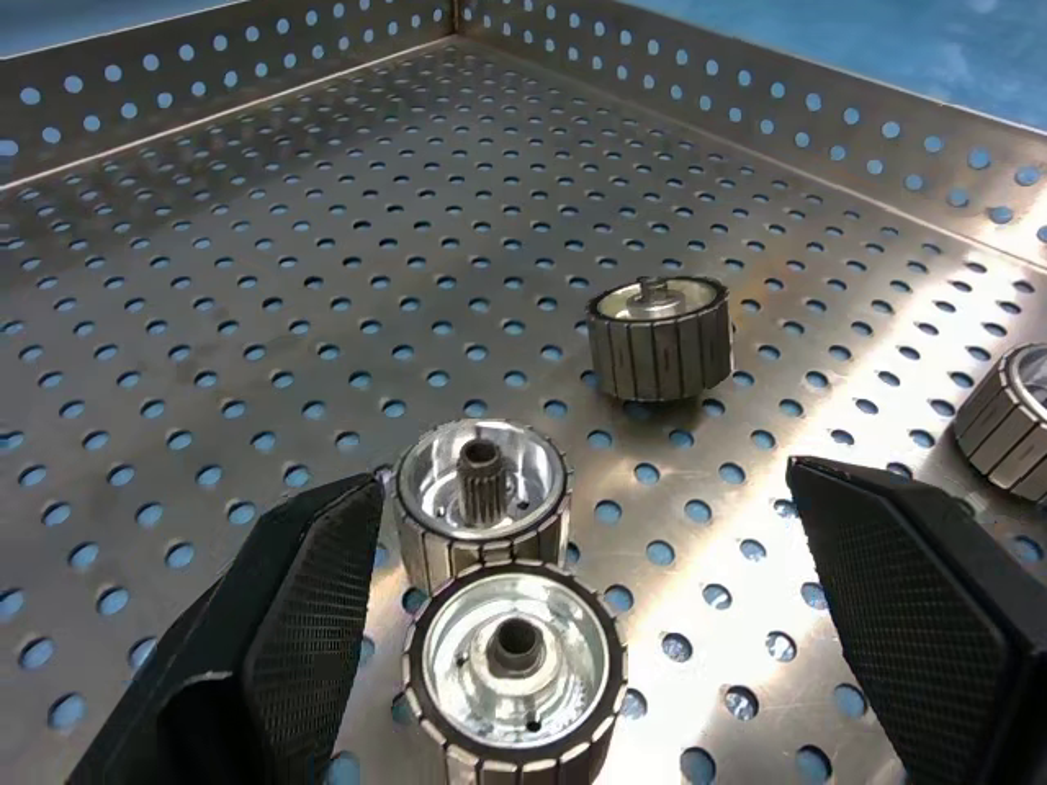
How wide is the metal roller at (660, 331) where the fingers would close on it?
It's about 1.5 in across.
